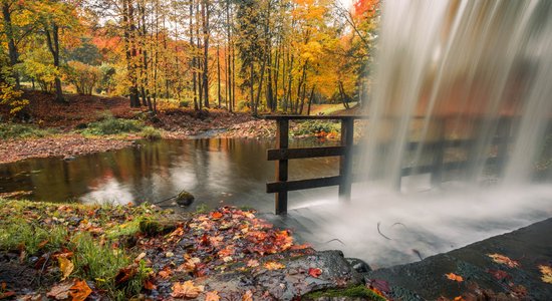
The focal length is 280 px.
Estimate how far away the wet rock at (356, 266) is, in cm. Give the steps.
Edge pixels: (345, 257), (368, 272)
Physical size ≈ 35.1 cm
Size in the image = sqrt((368 - 345)^2 + (272 - 257)^2) = 27 px
Distance = focal length * physical size / size in the image = 280 * 35.1 / 27 = 364.0 cm
